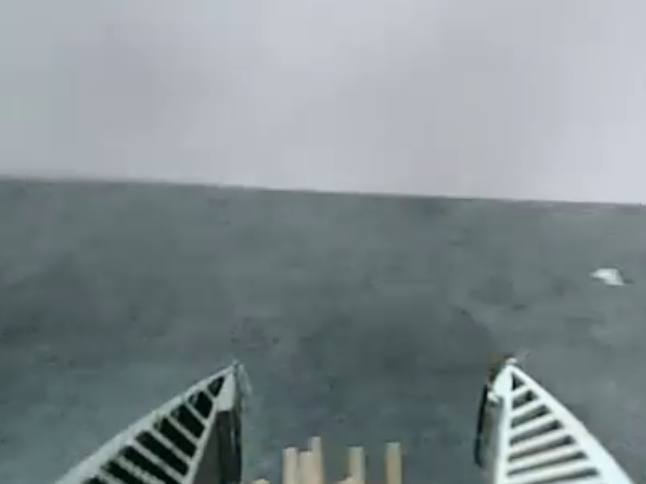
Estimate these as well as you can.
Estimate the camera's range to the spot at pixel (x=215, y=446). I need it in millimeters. Depth: 118 millimetres.
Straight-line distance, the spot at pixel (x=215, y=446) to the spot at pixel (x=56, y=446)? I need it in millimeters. Just about 293 millimetres.
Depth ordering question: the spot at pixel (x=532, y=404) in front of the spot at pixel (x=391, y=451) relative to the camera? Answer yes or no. yes
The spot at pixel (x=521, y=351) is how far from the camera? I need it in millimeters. It's 427 millimetres away.
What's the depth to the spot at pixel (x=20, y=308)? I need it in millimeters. The depth is 422 millimetres.
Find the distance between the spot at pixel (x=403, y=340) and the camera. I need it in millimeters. It's about 425 millimetres away.
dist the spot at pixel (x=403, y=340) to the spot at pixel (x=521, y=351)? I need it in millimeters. 68 millimetres or so.
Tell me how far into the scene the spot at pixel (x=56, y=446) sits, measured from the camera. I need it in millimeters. Somewhere near 374 millimetres.
